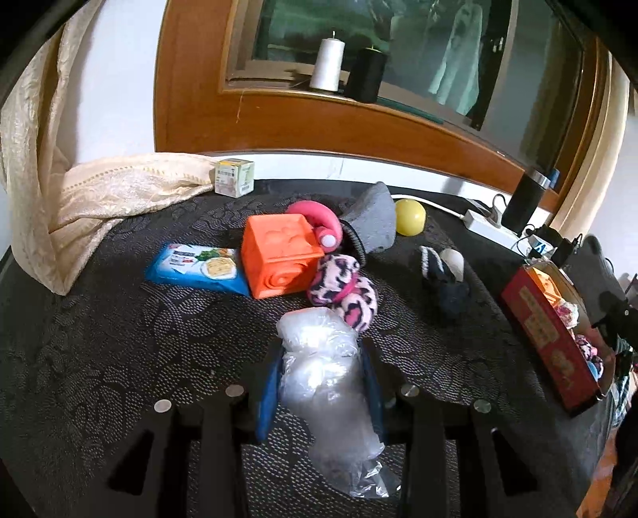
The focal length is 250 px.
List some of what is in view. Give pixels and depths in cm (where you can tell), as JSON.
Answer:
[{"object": "grey sock", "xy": [373, 223], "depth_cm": 24.7}, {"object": "black bottle", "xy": [524, 199], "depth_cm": 39.1}, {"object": "cracker pack", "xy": [197, 269], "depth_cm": 19.8}, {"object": "orange cube", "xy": [279, 253], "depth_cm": 18.6}, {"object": "crumpled clear plastic bag", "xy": [323, 359]}, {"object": "small white carton", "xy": [234, 177], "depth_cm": 31.8}]

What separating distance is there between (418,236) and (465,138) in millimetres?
363

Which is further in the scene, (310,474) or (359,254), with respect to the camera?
(359,254)

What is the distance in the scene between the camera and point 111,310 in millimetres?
168

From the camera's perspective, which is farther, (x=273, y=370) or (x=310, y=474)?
(x=310, y=474)

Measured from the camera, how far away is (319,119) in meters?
0.353

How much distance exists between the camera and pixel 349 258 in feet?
0.629

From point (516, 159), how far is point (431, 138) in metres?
0.597

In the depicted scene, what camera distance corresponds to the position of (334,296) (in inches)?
7.38

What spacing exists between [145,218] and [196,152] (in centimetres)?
14.4

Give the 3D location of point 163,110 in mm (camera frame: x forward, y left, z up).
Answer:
(251, 244, 262)

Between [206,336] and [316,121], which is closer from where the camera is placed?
[206,336]

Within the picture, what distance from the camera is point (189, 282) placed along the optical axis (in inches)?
7.75

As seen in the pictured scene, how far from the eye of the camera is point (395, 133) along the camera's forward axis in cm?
40.8

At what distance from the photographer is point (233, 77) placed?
0.309 metres

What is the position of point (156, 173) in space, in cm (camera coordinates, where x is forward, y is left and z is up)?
(27.0, 23.9, 15.3)

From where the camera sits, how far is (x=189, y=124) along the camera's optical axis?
28.7 centimetres

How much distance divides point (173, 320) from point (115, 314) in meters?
0.066
